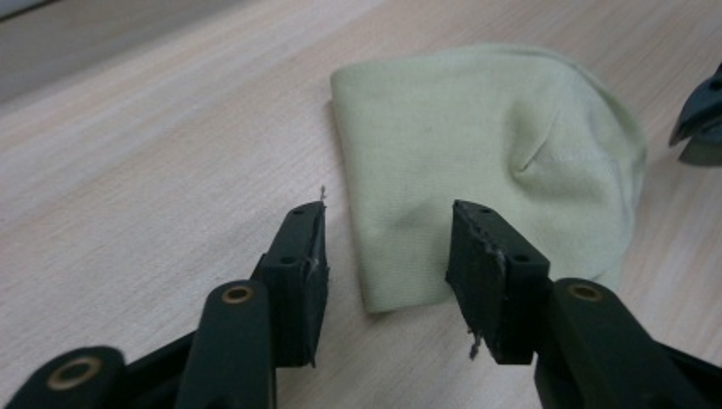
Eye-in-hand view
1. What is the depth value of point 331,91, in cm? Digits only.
13.1
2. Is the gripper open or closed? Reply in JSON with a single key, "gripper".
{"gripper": "open"}
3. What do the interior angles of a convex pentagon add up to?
540 degrees
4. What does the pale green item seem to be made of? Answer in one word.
Fabric
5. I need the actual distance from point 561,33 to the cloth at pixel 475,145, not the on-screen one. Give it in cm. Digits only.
9.9
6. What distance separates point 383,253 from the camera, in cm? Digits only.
9.9
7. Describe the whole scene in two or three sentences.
A pale green folded cloth lies on a light surface with a wood-grain look. Two black gripper fingers reach in from the bottom of the photo, one on the left and one overlapping the view of the cloth. Part of another dark object shows at the right edge.
